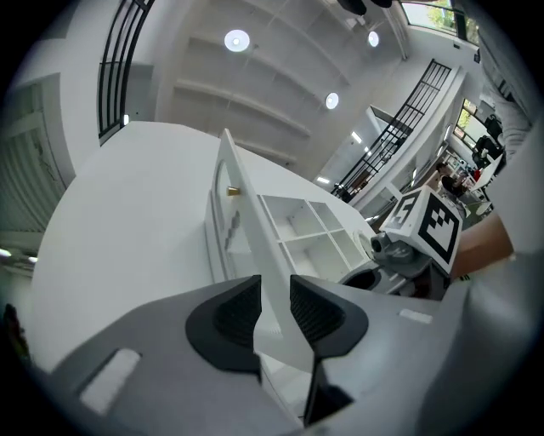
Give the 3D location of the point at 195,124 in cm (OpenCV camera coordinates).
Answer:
(-234.2, -277.1, 304.9)

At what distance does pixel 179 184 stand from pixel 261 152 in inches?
168.80

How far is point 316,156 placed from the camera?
4.970 m

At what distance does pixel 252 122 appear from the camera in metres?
3.591

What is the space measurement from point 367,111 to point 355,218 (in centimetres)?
483.6

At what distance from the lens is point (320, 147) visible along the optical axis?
4.723 metres

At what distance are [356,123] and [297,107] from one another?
7.779 feet

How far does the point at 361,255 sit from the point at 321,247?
0.353 metres

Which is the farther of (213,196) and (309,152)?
(309,152)

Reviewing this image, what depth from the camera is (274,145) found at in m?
4.487

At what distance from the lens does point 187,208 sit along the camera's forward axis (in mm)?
682

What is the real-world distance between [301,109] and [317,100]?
67.6 cm

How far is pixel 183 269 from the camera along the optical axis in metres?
0.482

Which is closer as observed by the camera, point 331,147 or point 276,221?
point 276,221

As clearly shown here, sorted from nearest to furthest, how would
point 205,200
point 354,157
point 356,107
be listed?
point 205,200 < point 356,107 < point 354,157

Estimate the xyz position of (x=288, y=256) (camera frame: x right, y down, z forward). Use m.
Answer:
(0.065, 0.174, 0.533)

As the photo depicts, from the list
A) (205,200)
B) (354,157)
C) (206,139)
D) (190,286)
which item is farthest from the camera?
(354,157)

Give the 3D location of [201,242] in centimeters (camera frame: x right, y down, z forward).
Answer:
(-36.8, 13.4, 60.4)

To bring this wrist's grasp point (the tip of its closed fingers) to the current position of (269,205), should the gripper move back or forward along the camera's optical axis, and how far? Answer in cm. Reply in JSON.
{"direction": "forward", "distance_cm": 73.8}

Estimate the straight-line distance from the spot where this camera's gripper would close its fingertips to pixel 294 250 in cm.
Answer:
74.1

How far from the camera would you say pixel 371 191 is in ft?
10.815

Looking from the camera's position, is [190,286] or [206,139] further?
[206,139]

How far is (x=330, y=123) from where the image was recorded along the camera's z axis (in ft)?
13.156

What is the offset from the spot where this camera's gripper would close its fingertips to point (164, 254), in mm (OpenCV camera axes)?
(-511, 122, 366)

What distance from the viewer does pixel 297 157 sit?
17.150 feet

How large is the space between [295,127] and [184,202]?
4817 millimetres

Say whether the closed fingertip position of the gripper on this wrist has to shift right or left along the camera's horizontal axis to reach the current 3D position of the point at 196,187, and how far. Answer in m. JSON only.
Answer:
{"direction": "left", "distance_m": 0.547}
